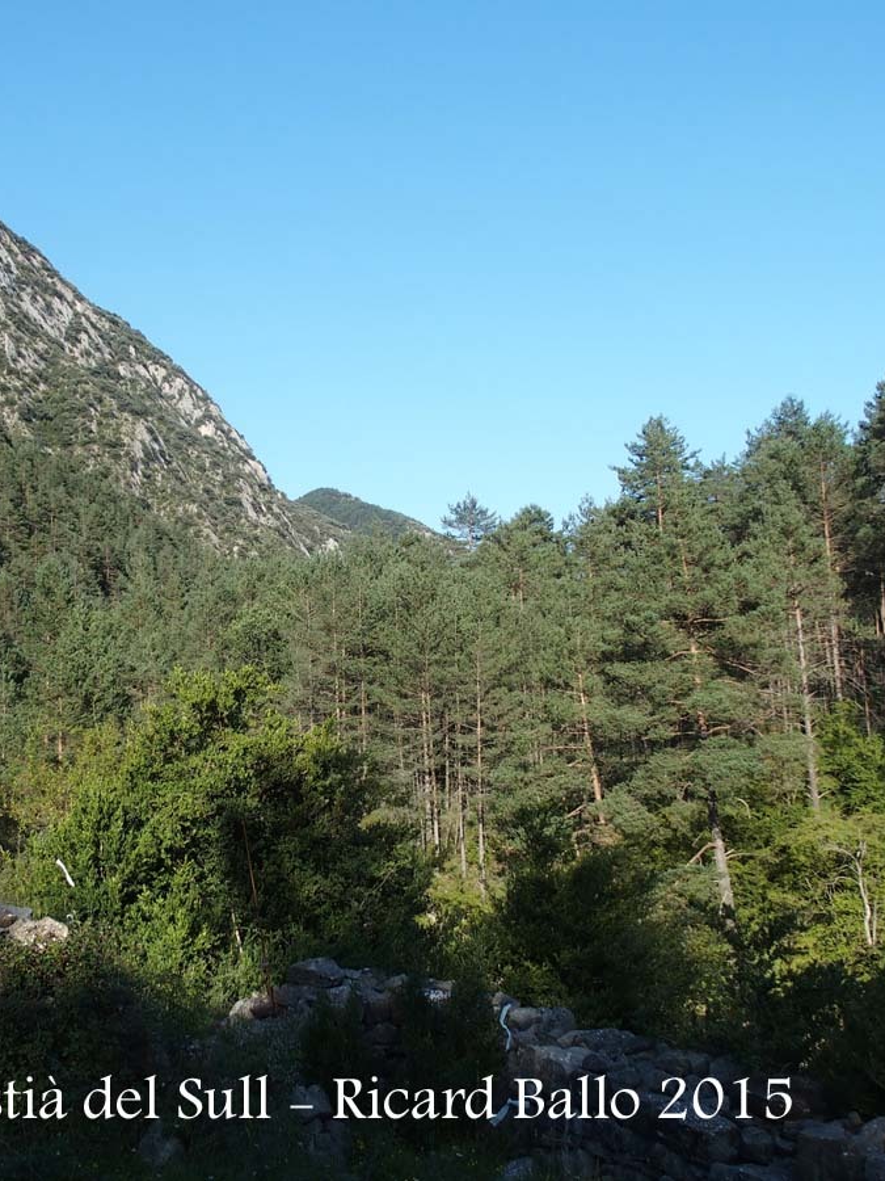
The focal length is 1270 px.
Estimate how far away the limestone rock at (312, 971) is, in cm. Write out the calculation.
Edge pixels: (287, 971), (345, 974)
Physical size ≈ 35.3 cm
Size in pixels = sqrt((345 - 287)^2 + (974 - 971)^2) = 58 px
Distance from the camera = focal length * physical size / size in pixels = 1270 * 35.3 / 58 = 772.9 cm
